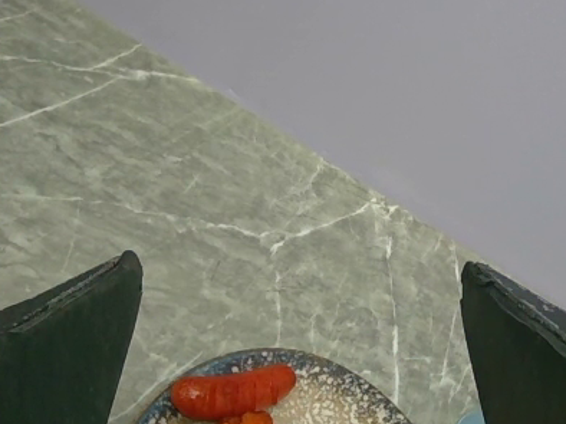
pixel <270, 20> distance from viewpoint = 55 cm.
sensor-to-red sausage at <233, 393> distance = 37 cm.
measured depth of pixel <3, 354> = 9 cm.
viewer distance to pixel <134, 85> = 55 cm.
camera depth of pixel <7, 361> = 9 cm.
